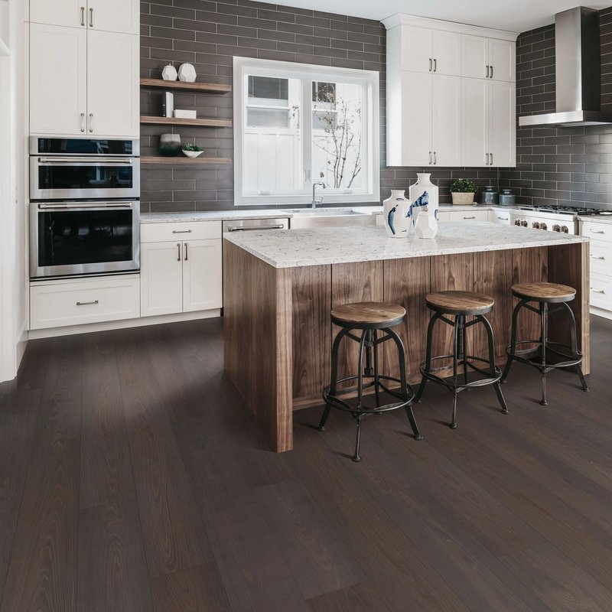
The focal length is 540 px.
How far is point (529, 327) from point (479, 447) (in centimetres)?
141

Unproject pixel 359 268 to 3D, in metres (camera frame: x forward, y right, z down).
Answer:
(2.90, 0.29, -0.20)

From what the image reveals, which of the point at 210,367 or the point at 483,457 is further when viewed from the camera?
the point at 210,367

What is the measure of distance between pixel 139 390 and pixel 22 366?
0.95 metres

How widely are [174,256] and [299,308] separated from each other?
6.62 feet

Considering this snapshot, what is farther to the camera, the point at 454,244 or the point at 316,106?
the point at 316,106

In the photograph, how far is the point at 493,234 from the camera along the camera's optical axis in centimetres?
319

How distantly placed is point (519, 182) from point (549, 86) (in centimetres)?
105

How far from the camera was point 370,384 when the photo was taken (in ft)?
9.45

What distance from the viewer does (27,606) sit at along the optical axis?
150 centimetres

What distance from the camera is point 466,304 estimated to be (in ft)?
8.78

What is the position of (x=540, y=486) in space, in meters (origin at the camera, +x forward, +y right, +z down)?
(2.09, 0.91, 0.70)

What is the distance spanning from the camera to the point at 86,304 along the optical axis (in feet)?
13.8

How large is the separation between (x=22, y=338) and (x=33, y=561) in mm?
2422

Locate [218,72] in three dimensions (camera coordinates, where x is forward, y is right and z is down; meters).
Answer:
(4.98, -0.81, -2.16)

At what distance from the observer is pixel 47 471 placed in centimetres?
221

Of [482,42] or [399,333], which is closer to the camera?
[399,333]

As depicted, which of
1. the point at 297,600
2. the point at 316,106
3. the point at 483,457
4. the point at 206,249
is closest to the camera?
the point at 297,600

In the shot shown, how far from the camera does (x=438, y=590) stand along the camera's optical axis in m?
1.56

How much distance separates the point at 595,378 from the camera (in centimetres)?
324

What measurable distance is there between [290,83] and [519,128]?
106 inches

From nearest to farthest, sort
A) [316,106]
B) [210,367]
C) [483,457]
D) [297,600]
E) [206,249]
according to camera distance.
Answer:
1. [297,600]
2. [483,457]
3. [210,367]
4. [206,249]
5. [316,106]

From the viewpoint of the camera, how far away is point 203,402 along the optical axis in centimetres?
297
